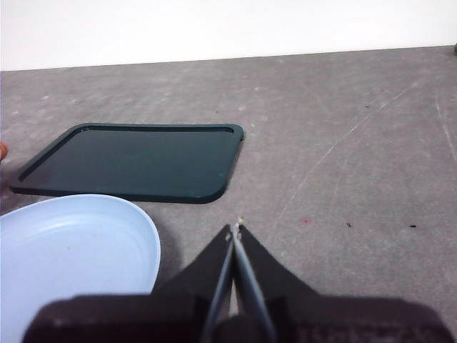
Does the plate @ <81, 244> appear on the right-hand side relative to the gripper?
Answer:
no
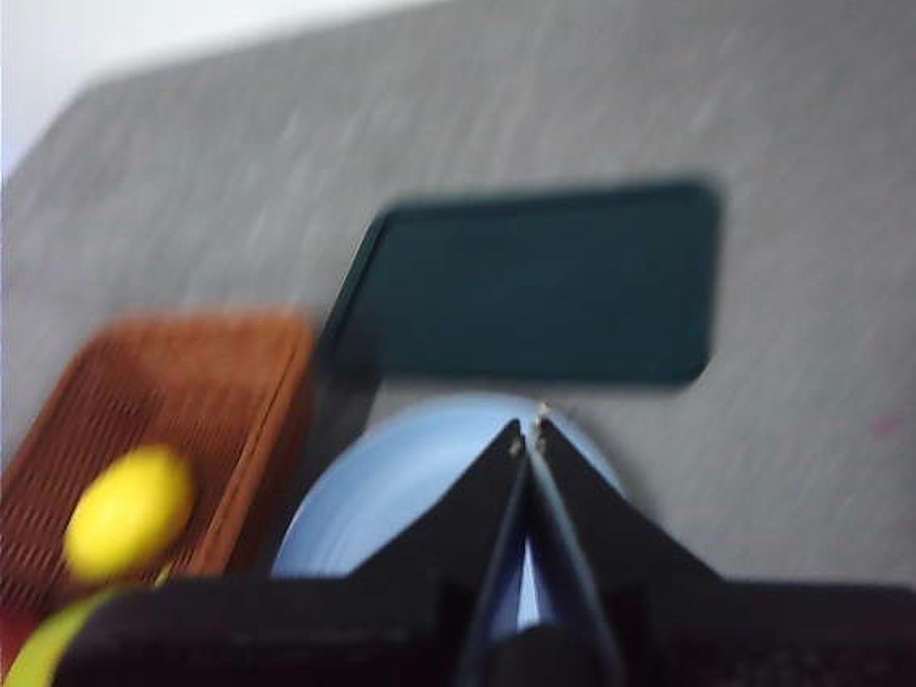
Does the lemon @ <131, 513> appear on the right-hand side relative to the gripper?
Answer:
no
